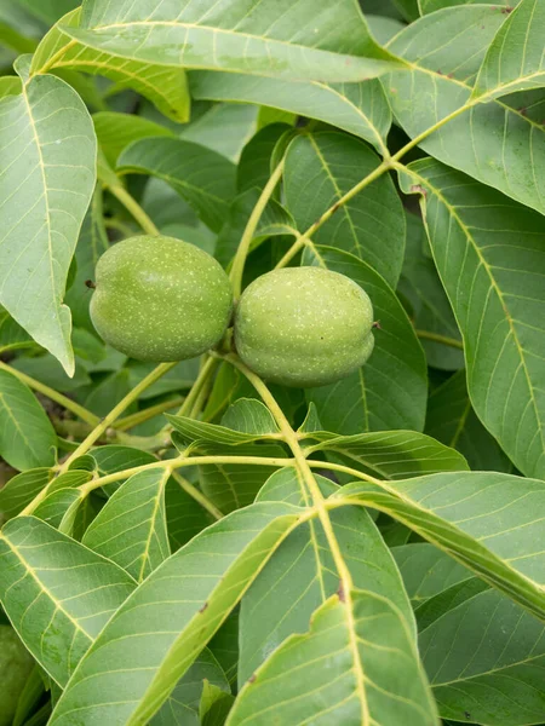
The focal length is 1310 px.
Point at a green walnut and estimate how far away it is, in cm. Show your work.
Location: (160, 299)
Endpoints: (95, 286), (230, 313)
Span in pixels = √((230 - 95)² + (313 - 286)²) = 138 px
Real span ≈ 4.9 cm
Depth = focal length · real span / span in pixels = 1310 · 4.9 / 138 = 46.5 cm
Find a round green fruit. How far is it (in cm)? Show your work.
Location: (304, 327)
Endpoints: (235, 327), (372, 326)
Span in pixels = √((372 - 235)² + (327 - 326)²) = 137 px
Real span ≈ 4.8 cm
Depth = focal length · real span / span in pixels = 1310 · 4.8 / 137 = 45.9 cm
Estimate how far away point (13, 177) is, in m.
0.420
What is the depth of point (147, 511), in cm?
43.2
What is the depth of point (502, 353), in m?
0.476
